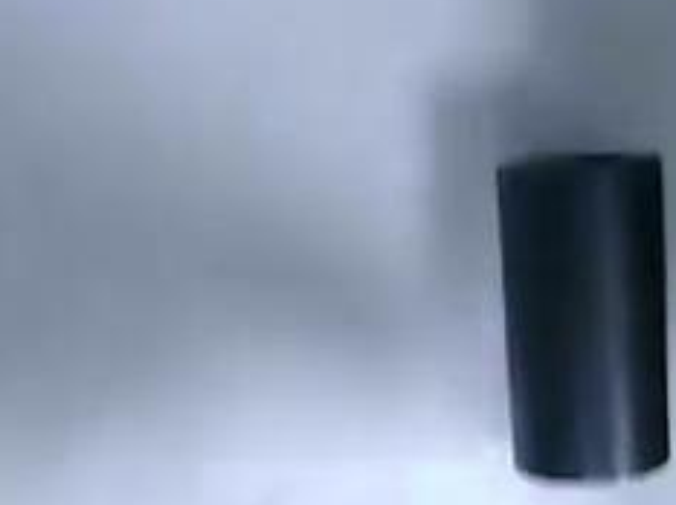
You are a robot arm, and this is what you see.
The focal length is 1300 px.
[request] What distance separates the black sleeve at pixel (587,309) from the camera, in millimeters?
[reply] 135 mm.
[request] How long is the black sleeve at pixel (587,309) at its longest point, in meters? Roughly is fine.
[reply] 0.03 m.
